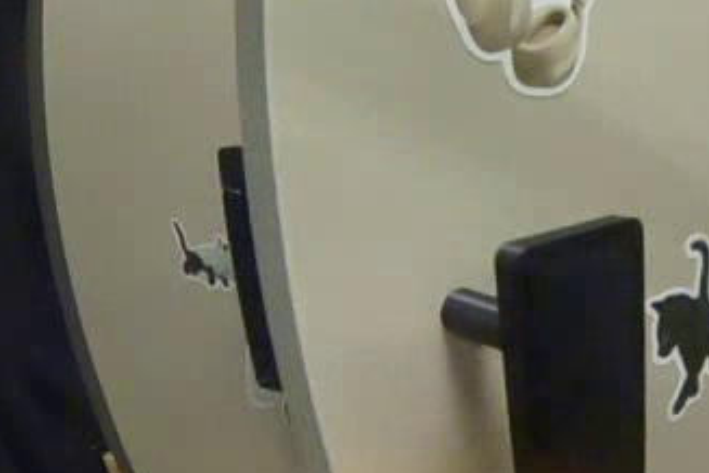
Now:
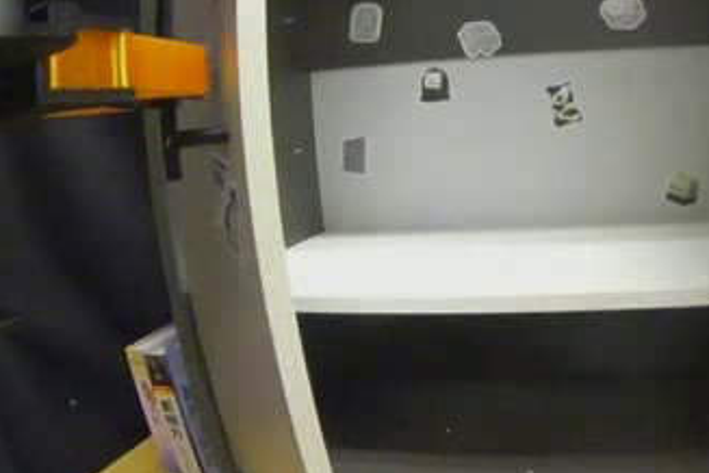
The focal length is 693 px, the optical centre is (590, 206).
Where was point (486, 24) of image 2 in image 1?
hidden
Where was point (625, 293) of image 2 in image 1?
out of view
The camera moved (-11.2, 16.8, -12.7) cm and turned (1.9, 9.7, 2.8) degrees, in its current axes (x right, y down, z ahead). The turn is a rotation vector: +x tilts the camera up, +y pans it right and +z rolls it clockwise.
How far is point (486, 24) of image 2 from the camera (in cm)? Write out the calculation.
Same point in image 1: hidden, so can't triangulate
Depth by eye ≈ 74.5 cm
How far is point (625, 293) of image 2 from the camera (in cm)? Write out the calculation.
Same point in image 1: out of view, so can't triangulate
Depth by eye ≈ 50.9 cm
